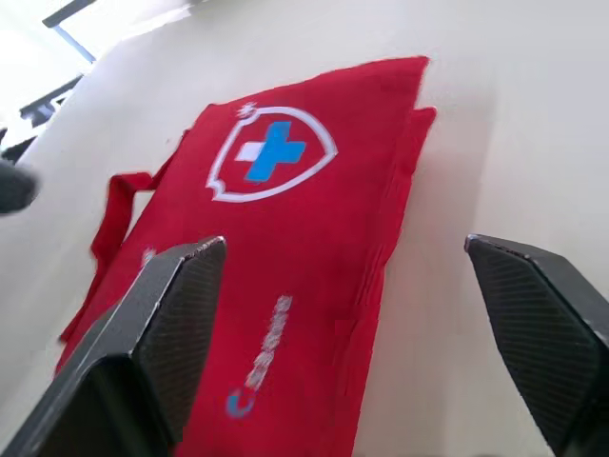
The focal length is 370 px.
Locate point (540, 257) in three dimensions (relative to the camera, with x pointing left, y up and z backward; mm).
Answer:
(-49, -6, -76)

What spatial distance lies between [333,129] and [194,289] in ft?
0.394

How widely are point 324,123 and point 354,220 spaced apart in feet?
0.191

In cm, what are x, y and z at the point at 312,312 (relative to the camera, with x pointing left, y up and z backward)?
(-0.3, -3.1, -13.4)

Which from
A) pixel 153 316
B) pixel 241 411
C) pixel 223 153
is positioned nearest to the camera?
pixel 153 316

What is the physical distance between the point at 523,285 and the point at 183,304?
0.069 m

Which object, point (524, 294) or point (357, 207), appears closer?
point (524, 294)

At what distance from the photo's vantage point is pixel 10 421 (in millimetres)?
245

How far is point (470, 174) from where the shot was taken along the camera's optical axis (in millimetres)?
172

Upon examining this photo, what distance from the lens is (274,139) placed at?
18.7cm

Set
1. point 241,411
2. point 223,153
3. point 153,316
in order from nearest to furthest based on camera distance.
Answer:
1. point 153,316
2. point 241,411
3. point 223,153

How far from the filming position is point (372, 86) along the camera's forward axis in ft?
0.577

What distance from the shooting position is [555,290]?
67mm

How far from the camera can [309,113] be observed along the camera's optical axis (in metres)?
0.183

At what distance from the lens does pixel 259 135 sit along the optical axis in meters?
0.193

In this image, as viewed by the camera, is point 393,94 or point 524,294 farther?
point 393,94

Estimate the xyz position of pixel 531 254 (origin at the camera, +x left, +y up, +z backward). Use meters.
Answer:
(-0.048, -0.005, -0.077)

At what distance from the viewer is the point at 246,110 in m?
0.208

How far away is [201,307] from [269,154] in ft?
0.383

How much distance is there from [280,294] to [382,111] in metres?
0.095

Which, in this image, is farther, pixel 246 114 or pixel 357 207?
pixel 246 114

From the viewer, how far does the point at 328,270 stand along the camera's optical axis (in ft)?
0.453

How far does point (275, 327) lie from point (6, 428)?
0.239 metres
